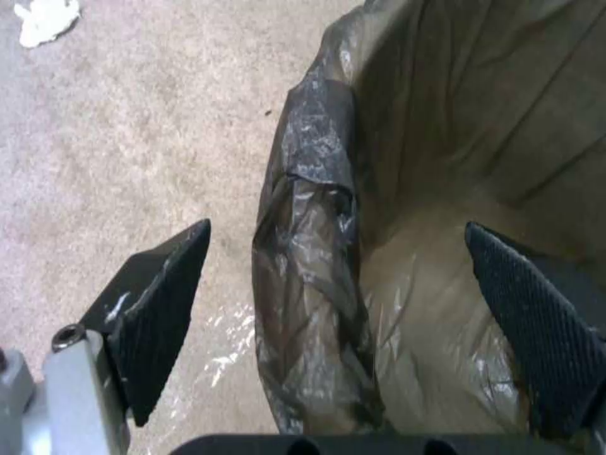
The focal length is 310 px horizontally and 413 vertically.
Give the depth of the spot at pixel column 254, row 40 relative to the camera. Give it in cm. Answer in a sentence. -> In camera coordinates, the spot at pixel column 254, row 40 has a depth of 44.9cm.
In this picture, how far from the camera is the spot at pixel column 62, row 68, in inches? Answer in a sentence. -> Relative to the camera, the spot at pixel column 62, row 68 sits at a depth of 16.6in.
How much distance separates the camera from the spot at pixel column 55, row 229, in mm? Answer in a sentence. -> Seen from the camera, the spot at pixel column 55, row 229 lies at a depth of 339mm.
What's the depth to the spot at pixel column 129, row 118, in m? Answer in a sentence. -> Measured from the camera, the spot at pixel column 129, row 118 is 0.394m away.
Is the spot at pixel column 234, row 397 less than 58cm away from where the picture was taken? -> Yep
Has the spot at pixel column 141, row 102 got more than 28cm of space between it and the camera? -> Yep
